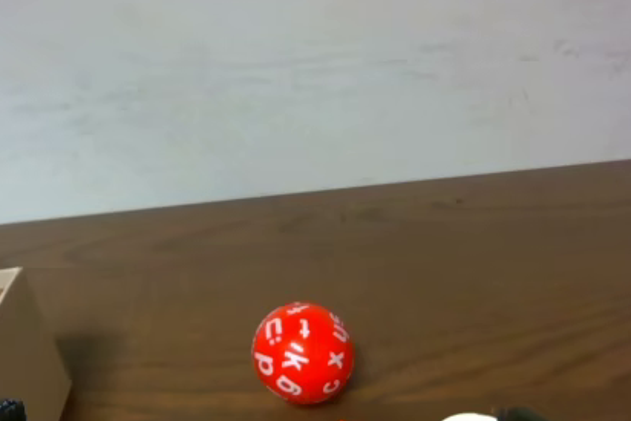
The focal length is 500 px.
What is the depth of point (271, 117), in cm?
56.6
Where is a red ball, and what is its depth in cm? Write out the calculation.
Location: (302, 346)
Opposite edges: (303, 303), (303, 403)
Size in pixels = 403 - 303 = 100 px
Physical size ~ 5.9 cm
Distance = focal length * physical size / size in pixels = 500 * 5.9 / 100 = 29.5 cm
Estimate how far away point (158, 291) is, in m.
0.457
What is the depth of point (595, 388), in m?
0.300
